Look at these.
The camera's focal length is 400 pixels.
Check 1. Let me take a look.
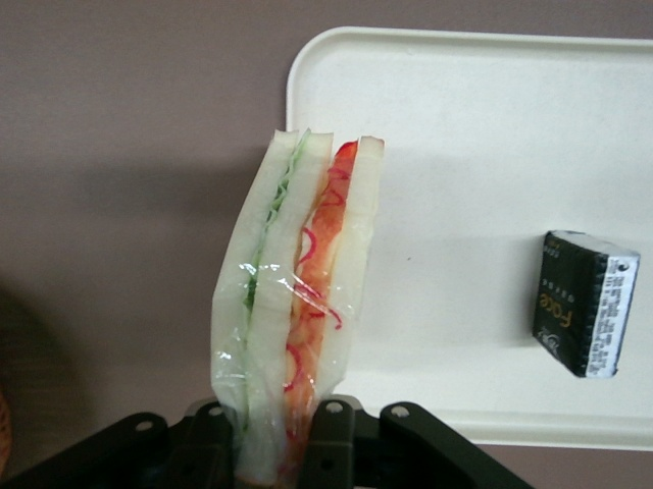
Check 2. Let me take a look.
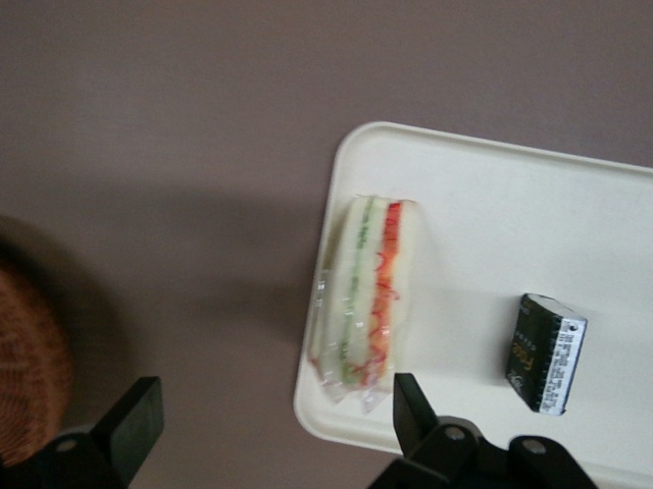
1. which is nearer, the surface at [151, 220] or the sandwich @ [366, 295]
sandwich @ [366, 295]
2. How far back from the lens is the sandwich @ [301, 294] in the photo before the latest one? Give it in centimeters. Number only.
12
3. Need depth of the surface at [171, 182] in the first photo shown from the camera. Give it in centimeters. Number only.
25
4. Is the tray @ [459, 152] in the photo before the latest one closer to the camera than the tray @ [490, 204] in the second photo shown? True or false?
true
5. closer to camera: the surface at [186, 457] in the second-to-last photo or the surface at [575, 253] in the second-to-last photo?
surface at [186, 457] in the second-to-last photo
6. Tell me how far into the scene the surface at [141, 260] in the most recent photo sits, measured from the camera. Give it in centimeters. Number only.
34
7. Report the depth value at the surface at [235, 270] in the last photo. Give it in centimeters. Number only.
33
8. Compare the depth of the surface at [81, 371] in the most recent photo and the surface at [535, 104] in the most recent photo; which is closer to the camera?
surface at [535, 104] in the most recent photo
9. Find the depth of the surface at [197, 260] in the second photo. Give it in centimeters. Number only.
34
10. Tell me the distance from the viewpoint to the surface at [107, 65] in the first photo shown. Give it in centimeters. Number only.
24
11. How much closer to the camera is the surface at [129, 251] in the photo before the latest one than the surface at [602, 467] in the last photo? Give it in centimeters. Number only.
7
